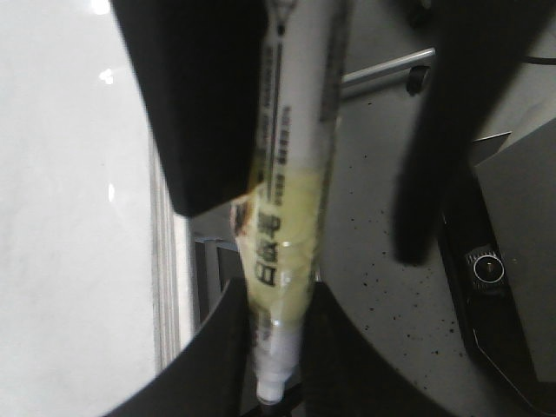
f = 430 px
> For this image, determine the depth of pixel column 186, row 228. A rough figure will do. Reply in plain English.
It's roughly 0.23m from the lens.
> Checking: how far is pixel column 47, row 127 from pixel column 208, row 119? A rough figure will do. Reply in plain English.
I get 0.17m.
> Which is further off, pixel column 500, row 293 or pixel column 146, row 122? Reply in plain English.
Farther: pixel column 500, row 293
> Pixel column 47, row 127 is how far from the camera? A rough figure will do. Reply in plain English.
The depth is 0.21m.
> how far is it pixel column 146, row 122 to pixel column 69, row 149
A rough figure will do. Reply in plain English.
About 0.04m.
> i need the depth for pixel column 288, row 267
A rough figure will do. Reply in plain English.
The camera is 0.10m from pixel column 288, row 267.
